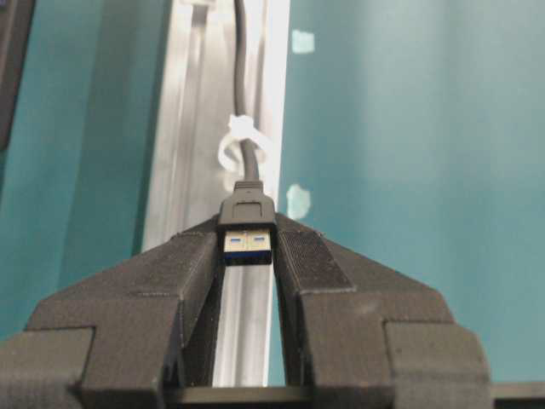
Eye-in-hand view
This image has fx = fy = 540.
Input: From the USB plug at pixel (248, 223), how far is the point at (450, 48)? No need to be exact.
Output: 8 inches
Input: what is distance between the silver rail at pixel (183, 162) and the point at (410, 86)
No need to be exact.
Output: 5 inches
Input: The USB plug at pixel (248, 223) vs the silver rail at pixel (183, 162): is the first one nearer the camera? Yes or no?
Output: yes
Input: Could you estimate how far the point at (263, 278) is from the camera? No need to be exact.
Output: 10 inches
